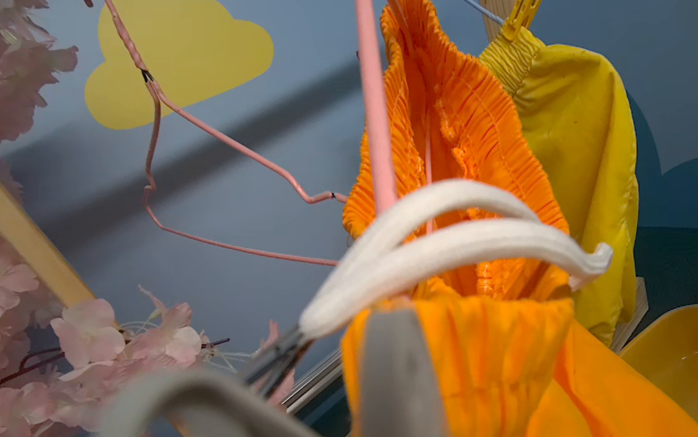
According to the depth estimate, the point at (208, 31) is sixty-two centimetres from the camera.
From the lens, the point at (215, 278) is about sixty-three centimetres away.
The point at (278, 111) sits sixty-six centimetres from the camera.
